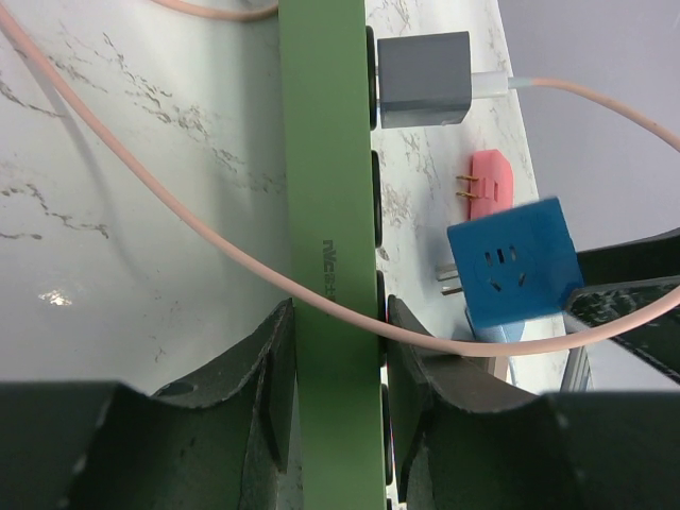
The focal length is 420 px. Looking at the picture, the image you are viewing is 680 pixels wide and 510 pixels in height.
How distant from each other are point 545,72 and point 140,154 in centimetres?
44.4

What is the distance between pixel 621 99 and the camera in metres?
0.416

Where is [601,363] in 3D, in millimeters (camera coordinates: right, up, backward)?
(396, -166, -638)

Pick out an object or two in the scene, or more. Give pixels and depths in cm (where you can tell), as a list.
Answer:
- pink cable (160,191)
- grey plug (424,78): 14.8 cm

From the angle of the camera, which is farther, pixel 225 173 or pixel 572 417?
pixel 225 173

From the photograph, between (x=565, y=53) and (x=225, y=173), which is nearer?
(x=225, y=173)

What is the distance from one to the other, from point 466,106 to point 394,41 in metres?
0.035

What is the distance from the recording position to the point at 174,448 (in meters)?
0.050

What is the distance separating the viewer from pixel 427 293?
26.1 centimetres

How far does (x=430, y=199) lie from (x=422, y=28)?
10.8cm

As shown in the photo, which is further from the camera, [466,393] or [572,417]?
[466,393]

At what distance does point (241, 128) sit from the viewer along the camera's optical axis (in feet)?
0.511

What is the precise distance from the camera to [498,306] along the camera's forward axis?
8.89 inches

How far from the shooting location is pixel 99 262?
11.8cm

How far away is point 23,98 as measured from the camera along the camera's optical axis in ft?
0.343

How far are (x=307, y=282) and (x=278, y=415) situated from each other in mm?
46

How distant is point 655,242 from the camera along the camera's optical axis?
0.815 feet

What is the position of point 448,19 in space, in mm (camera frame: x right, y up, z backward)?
(72, 167, -290)
